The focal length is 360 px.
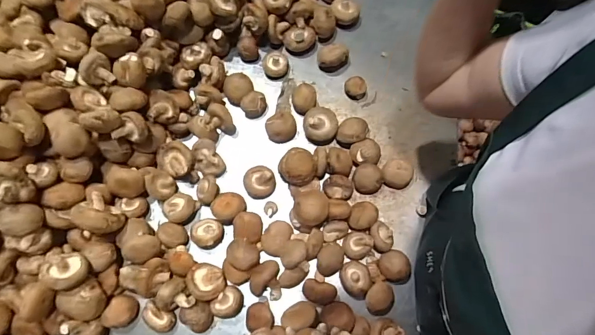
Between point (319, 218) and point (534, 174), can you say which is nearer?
point (534, 174)

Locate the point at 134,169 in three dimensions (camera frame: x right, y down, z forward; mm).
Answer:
(-244, 3, 539)

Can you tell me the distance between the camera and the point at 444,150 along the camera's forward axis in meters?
0.592

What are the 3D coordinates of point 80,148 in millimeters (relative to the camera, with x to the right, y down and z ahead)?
(-301, -26, 500)

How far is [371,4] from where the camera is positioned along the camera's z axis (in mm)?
676

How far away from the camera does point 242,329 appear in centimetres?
51.3

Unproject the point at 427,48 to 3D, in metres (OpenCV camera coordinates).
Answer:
(0.137, -0.126, 0.381)

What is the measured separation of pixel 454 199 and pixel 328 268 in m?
0.197

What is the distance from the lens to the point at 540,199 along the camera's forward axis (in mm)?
267

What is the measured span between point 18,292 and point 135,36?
0.392 meters

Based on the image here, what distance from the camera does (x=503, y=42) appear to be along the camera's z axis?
34.5cm

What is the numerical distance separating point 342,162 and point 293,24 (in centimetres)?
26.9

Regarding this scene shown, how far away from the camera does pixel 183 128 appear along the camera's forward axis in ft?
1.916

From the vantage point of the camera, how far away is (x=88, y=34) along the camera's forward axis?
59.3 centimetres

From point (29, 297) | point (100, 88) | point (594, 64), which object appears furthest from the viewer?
point (100, 88)

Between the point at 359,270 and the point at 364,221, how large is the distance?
0.069m

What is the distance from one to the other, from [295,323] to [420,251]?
0.191 meters

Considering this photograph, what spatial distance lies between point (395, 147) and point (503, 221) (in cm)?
31.7

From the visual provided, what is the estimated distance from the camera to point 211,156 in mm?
560

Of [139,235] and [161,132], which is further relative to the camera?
[161,132]

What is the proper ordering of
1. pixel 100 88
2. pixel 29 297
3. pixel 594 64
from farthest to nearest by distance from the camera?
1. pixel 100 88
2. pixel 29 297
3. pixel 594 64

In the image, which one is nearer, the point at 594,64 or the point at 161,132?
the point at 594,64

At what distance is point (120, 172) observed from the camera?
0.527 meters
